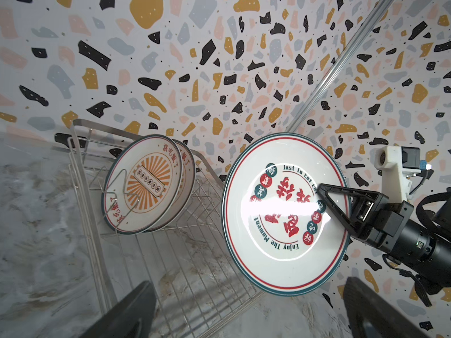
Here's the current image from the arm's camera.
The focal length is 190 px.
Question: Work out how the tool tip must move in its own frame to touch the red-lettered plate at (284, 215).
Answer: right 49 millimeters, down 73 millimeters and forward 154 millimeters

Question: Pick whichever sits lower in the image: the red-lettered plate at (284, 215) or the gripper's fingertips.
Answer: the gripper's fingertips

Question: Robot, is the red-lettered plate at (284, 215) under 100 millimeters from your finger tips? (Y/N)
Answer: N

